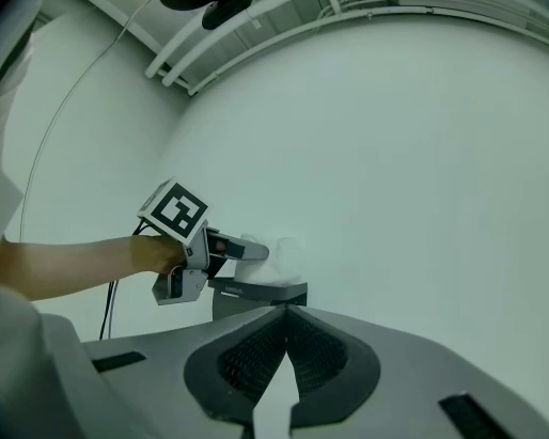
How distant is the spot at pixel (332, 102) from the holder located at (257, 291) in cm? Use a full sentence.
The actual distance between the holder located at (257, 291) and the spot at pixel (332, 102) is close to 53.2 cm.
The spot at pixel (343, 181) and the holder located at (257, 291): which of them is farther from the lens? Use a full sentence.
Comparing the holder located at (257, 291) and the spot at pixel (343, 181), the more distant object is the spot at pixel (343, 181).
For the spot at pixel (332, 102) and the spot at pixel (197, 276), whose distance to the camera is larger? Use a full sentence.
In this photo, of the spot at pixel (332, 102) and the spot at pixel (197, 276), the more distant one is the spot at pixel (332, 102).
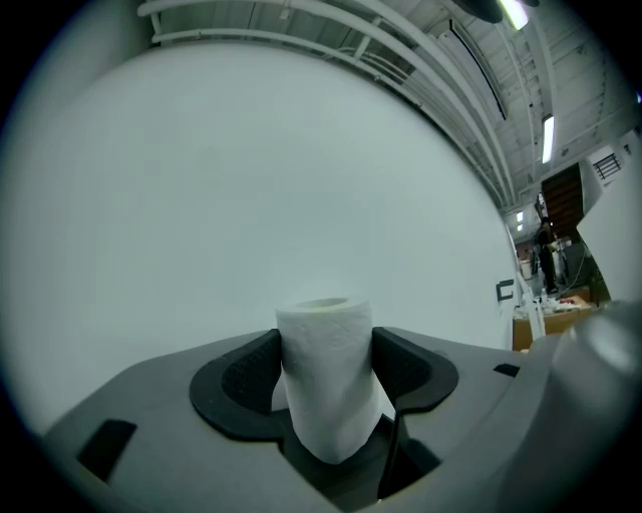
How distant is the spot at pixel (443, 138) from the toilet paper roll located at (328, 396) in cm? Use a full sentence.
The actual distance between the toilet paper roll located at (328, 396) and the spot at pixel (443, 138) is close to 181.3 cm.
The spot at pixel (443, 138) and the spot at pixel (308, 323): which of them is farther from the lens? Use a full sentence.
Comparing the spot at pixel (308, 323) and the spot at pixel (443, 138), the more distant object is the spot at pixel (443, 138).
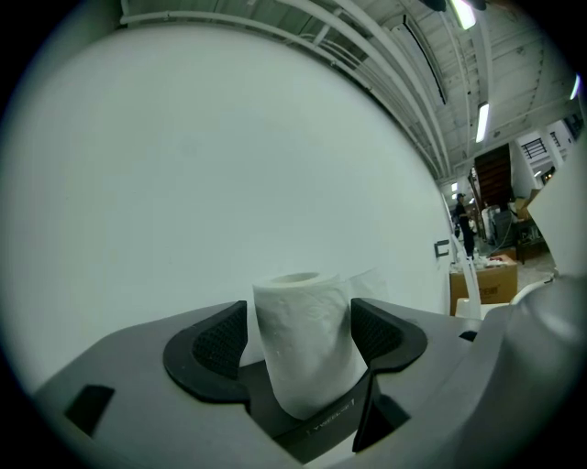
How distant is the spot at pixel (332, 344) from the spot at pixel (376, 313) in cm? Use a full sentence.
The actual distance between the spot at pixel (376, 313) and the spot at pixel (332, 344) is close to 4.1 cm.
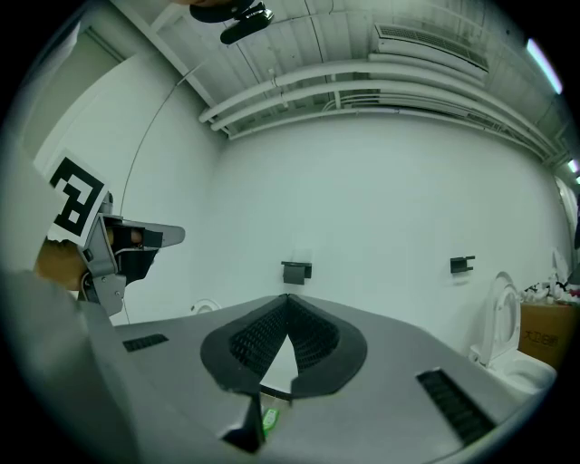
How distant is the holder located at (295, 270) from the spot at pixel (288, 287) in cm? Use a full sentence.
The actual distance between the spot at pixel (288, 287) and the holder located at (295, 270) is close to 16.3 cm.
